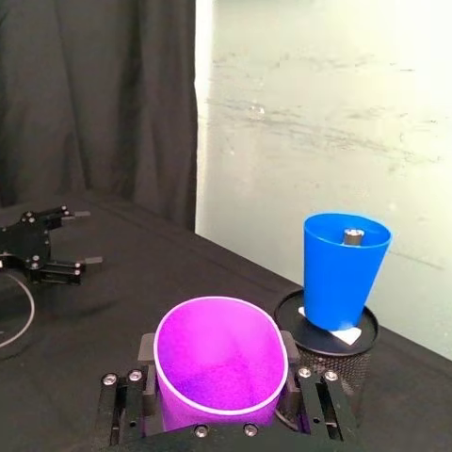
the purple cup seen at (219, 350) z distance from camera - 16.7 cm
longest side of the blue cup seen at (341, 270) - 9.3 cm
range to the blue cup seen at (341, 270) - 26.6 cm
